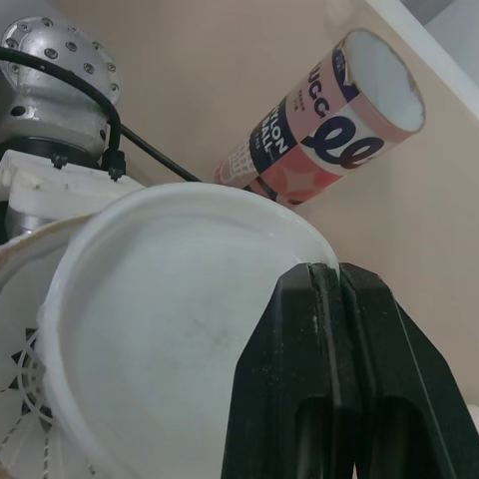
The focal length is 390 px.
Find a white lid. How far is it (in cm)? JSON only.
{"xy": [173, 310], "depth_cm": 9.8}
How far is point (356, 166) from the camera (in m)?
0.261
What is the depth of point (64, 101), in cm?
19.7
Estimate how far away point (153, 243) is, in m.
0.094
